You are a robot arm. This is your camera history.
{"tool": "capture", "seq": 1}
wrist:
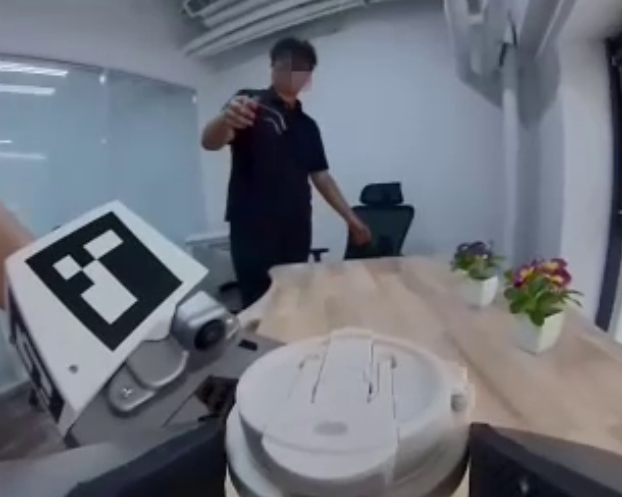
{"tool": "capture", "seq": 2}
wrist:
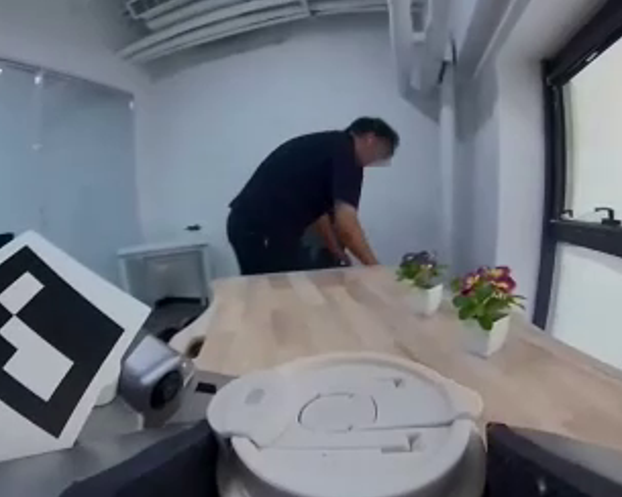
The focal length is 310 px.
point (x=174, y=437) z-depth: 0.2 feet.
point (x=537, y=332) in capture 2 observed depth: 1.7 feet.
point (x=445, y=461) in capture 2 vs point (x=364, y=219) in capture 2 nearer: Point (x=445, y=461) in capture 2.
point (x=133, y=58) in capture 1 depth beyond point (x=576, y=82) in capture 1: 5.0 feet.
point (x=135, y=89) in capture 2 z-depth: 10.2 feet.
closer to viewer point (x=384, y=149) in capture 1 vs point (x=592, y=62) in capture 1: Point (x=592, y=62) in capture 1.
